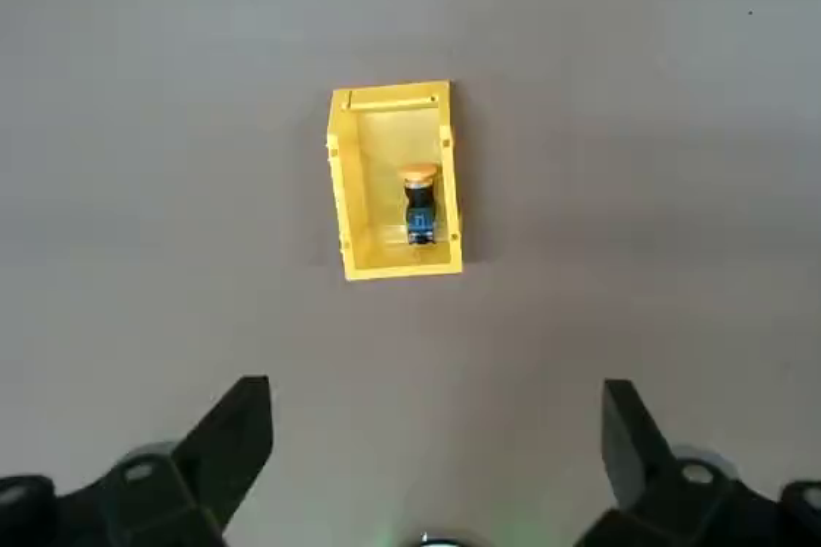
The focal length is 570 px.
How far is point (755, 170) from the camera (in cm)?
59.5
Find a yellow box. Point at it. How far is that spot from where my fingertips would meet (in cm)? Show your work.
Where the fingertips would meet: pixel (439, 388), depth ≈ 15.6 cm
Yellow box: pixel (351, 198), depth ≈ 55.6 cm
Ahead = object depth − fingertip depth = 55.6 − 15.6 = 40.0 cm
Right of the fingertips ≈ -10.8 cm
Down from the fingertips ≈ -5.6 cm
Total distance = √(ahead² + right² + down²) = √(40.0² + (-10.8)² + (-5.6)²) = 41.8 cm
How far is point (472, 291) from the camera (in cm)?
62.9
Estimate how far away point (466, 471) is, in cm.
68.1
